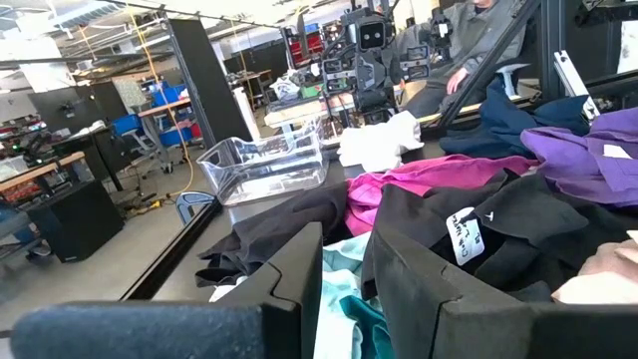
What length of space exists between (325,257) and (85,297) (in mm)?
2777

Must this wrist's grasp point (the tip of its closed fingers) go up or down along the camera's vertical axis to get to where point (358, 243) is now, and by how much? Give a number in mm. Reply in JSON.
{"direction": "down", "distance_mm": 47}

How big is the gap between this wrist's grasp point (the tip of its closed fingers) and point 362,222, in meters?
0.322

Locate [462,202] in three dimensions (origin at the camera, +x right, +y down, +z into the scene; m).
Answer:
(0.133, 0.019, 0.306)

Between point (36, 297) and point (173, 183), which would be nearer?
point (36, 297)

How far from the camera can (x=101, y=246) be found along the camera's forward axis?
10.526 ft

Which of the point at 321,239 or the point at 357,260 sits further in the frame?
the point at 357,260

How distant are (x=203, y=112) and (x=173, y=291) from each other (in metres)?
3.233

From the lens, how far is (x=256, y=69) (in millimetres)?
4827

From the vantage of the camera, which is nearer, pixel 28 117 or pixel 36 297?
pixel 36 297

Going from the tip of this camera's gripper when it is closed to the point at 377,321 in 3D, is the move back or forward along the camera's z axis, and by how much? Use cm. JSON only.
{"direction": "forward", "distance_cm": 12.4}

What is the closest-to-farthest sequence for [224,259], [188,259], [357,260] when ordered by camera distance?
[357,260] → [224,259] → [188,259]

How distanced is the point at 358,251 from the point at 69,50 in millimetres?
6023

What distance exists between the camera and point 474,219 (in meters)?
0.286

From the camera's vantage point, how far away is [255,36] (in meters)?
4.714

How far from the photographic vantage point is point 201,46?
3458mm

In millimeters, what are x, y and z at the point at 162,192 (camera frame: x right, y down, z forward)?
(-1949, 122, 3955)

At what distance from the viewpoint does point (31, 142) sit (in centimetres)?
338.5

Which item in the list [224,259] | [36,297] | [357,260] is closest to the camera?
[357,260]

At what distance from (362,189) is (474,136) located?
0.901 ft

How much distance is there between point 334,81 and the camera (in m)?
0.563

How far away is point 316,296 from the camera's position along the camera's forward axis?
81 millimetres

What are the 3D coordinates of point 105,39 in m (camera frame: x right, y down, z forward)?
(-3.171, -2.104, 4.682)

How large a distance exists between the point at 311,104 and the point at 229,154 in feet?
4.186

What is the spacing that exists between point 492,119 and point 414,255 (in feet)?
1.930

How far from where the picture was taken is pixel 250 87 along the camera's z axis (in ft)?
15.852

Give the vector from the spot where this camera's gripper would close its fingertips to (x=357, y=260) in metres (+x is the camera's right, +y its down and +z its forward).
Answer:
(0.026, 0.059, 0.214)
